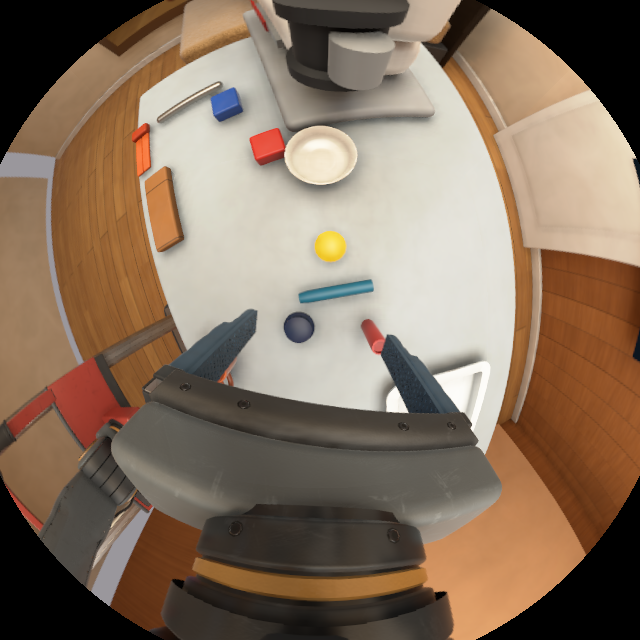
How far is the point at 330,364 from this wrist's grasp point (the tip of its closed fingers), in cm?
18.1

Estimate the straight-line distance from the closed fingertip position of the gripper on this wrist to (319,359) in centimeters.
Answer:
17.4

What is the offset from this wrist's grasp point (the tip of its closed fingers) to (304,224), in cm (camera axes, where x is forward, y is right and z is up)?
(9.7, -2.5, 15.9)

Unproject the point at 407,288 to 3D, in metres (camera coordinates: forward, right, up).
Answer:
(0.332, 0.145, 0.052)

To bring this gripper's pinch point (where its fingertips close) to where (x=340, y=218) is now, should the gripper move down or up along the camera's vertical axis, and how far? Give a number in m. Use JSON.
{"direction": "up", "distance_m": 0.168}

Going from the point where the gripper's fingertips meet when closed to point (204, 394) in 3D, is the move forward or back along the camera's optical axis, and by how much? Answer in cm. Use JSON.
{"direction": "back", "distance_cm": 14.2}

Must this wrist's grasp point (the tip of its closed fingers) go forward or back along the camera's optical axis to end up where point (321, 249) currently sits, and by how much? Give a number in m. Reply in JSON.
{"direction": "forward", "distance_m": 0.096}

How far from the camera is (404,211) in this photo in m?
0.294

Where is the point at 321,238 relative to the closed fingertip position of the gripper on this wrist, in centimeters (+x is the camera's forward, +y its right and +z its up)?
(9.4, 0.1, 13.4)

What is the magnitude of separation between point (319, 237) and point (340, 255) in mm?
42

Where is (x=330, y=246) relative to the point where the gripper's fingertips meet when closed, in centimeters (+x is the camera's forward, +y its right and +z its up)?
(9.2, 1.4, 12.0)

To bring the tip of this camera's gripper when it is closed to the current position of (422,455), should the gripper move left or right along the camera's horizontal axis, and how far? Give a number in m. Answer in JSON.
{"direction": "right", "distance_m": 0.032}

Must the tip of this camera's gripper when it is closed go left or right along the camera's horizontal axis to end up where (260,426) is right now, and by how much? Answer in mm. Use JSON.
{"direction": "left", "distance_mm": 20}

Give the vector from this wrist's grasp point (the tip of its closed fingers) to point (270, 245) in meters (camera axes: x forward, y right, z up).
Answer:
(0.107, -0.078, 0.130)

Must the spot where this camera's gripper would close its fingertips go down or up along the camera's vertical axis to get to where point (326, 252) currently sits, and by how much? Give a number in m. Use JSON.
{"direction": "up", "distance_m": 0.112}

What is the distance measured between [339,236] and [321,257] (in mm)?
42

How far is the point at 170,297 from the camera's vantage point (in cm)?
34.1

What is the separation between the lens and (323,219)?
30.2cm

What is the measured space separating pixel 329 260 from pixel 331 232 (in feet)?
0.141

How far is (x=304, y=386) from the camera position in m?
0.391
